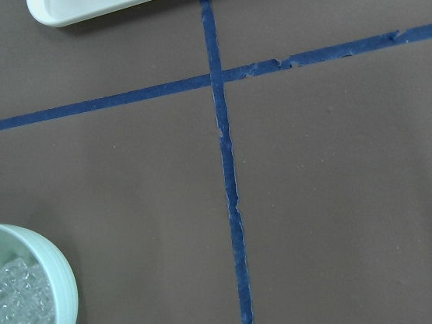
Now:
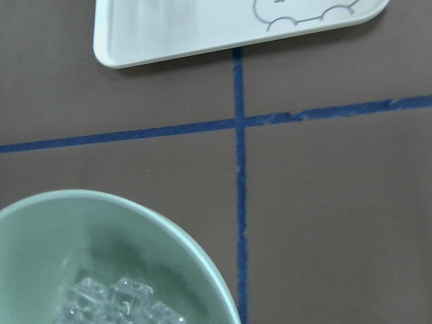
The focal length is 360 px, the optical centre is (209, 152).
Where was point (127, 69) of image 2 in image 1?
[73, 27]
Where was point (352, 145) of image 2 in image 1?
[353, 91]
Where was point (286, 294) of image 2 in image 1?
[292, 271]
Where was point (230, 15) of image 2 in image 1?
out of view
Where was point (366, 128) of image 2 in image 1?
[368, 68]
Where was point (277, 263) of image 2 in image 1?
[278, 238]
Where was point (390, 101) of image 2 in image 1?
[395, 34]
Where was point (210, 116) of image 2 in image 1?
[181, 74]
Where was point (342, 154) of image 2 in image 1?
[343, 103]
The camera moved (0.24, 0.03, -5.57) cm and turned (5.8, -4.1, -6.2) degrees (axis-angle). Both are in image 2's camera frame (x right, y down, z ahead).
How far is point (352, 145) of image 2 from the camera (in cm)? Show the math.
In image 1: (353, 91)
Lens distortion: small
Without the rotation = (353, 91) rotated by (-5.8, 4.1, 6.2) degrees = (386, 144)
Parallax in x = 386 - 352 = 34 px
Pixels from centre = 386 - 209 = 177 px
Depth = (focal length * move right - pixels from centre * move ahead) / parallax = (360 * 0.24 - 177 * (-5.57)) / 34 = (86.4 - (-985.89)) / 34 = 1072.29 / 34 = 31.5 cm
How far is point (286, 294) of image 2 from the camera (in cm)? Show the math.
In image 1: (292, 271)
Lens distortion: small
Without the rotation = (292, 271) rotated by (-5.8, 4.1, 6.2) degrees = (307, 326)
Parallax in y = 326 - 294 = 32 px
Pixels from centre = 326 - 152 = 174 px
Depth = (focal length * move down - pixels from centre * move ahead) / parallax = (360 * 0.03 - 174 * (-5.57)) / 32 = (10.8 - (-969.18)) / 32 = 979.98 / 32 = 30.6 cm
